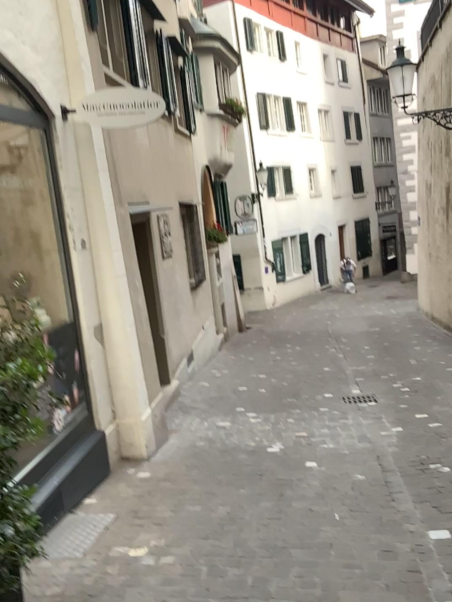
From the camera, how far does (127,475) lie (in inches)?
195

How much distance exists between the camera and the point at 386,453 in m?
4.97

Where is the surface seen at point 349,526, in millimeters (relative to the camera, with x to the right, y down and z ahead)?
(682, 1248, 3729)

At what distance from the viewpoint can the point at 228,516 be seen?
13.0 ft

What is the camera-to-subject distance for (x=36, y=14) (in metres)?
4.52

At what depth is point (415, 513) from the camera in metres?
3.84

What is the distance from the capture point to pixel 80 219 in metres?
4.97

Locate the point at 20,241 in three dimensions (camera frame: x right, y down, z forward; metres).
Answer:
(-1.50, -0.43, 4.92)

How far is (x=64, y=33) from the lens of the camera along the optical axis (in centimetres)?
496

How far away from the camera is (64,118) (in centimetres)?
486

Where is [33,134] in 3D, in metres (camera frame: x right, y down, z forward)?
(-1.33, -1.15, 4.66)

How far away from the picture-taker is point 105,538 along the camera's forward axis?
374cm
